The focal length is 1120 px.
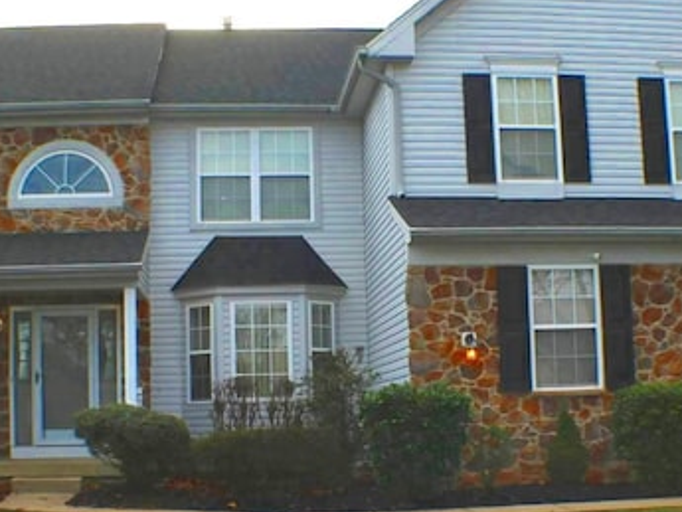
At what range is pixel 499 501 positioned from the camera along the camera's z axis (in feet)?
39.2

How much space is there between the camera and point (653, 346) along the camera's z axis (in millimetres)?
13859

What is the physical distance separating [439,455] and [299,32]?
9.99 metres

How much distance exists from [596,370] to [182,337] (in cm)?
577

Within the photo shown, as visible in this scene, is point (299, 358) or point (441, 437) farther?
point (299, 358)

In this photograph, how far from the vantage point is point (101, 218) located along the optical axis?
1593 cm

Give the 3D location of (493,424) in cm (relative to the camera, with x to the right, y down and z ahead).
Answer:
(177, 196, 1318)

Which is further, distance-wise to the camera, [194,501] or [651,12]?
[651,12]

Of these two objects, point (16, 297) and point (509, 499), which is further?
point (16, 297)

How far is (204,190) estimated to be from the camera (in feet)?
53.3

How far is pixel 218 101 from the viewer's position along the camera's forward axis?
16.3 m

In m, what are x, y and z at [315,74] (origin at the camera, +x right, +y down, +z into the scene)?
(-0.40, -2.84, 17.48)

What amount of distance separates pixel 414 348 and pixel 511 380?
1.23 meters

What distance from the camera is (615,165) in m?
14.7

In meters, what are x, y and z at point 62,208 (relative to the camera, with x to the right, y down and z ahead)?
(-3.98, -0.68, 15.90)

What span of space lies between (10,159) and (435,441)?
7877mm

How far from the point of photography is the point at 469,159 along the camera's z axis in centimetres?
1416

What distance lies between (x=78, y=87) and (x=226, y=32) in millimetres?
3892

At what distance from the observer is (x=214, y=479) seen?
1222 cm

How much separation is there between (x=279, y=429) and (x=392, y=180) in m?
3.70

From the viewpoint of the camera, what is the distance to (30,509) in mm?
11735
